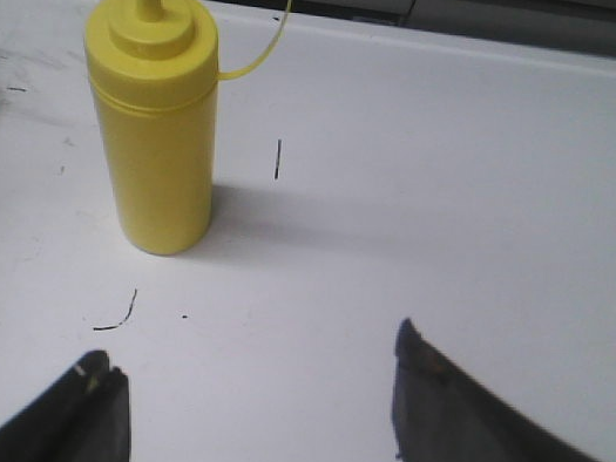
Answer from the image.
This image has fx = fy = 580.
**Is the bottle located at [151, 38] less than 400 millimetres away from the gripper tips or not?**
Yes.

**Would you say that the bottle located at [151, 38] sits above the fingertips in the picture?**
Yes.

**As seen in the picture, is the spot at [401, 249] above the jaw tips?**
Yes.

